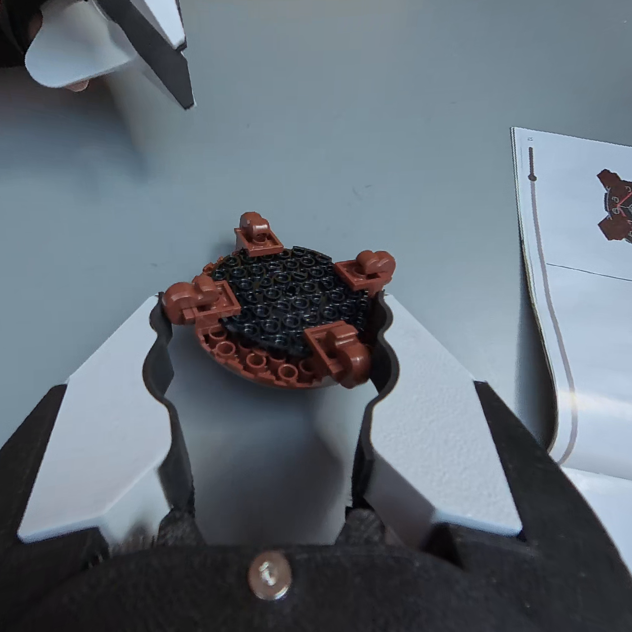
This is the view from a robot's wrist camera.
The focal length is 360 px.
estimated depth of the grey desk @ (335, 78) - 23.6 centimetres
Distance (the point at (603, 484), the grey desk @ (335, 78)) - 25.4 centimetres
estimated depth of the point at (203, 423) - 14.4 centimetres
the point at (10, 57) depth estimate - 20.0 centimetres
camera depth of the point at (208, 88) - 21.9 centimetres
deeper of the point at (463, 40) and the point at (603, 484) - The point at (463, 40)
